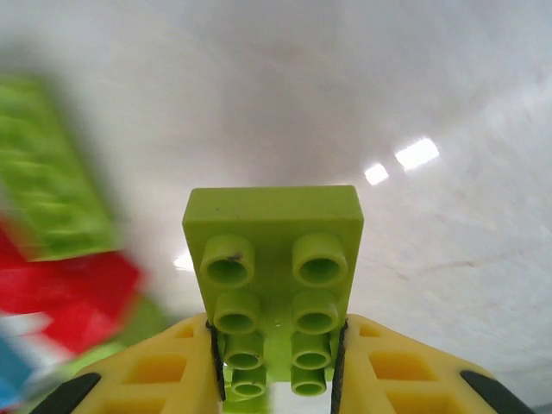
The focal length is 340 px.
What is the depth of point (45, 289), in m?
0.135
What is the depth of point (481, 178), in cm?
12.2
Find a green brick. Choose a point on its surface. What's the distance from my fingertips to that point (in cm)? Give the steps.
Where the fingertips would meet: at (277, 336), depth: about 9.3 cm
Green brick: at (274, 250), depth: about 6.8 cm
Ahead = object depth - fingertip depth = 6.8 - 9.3 = -2.5 cm
Right of the fingertips: about -0.1 cm
Down from the fingertips: about -2.7 cm
Distance = sqrt(ahead^2 + right^2 + down^2) = sqrt((-2.5)^2 + (-0.1)^2 + (-2.7)^2) = 3.7 cm
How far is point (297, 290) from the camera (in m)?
0.075
